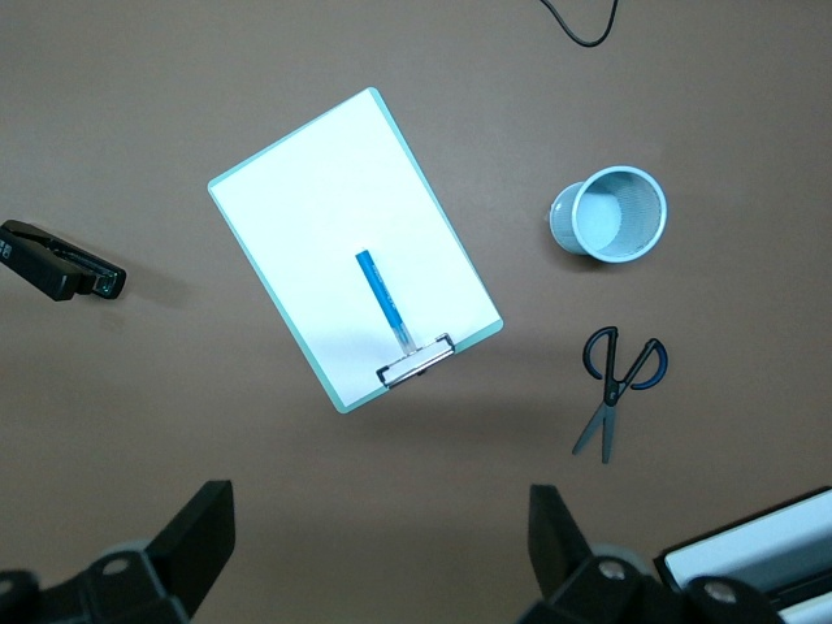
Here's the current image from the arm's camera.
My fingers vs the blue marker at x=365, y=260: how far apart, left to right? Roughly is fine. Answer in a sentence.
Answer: Measured left/right from the fingertips, the blue marker at x=365, y=260 sits 4 cm left.
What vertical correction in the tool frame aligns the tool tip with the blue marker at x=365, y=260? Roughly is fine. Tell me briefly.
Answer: Move the gripper 7 cm up.
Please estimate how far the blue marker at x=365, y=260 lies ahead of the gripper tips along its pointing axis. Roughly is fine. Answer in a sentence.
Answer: The approach depth from the fingertips to the blue marker at x=365, y=260 is about 41 cm.
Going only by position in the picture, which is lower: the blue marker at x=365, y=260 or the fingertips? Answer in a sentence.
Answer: The fingertips are lower in the picture.
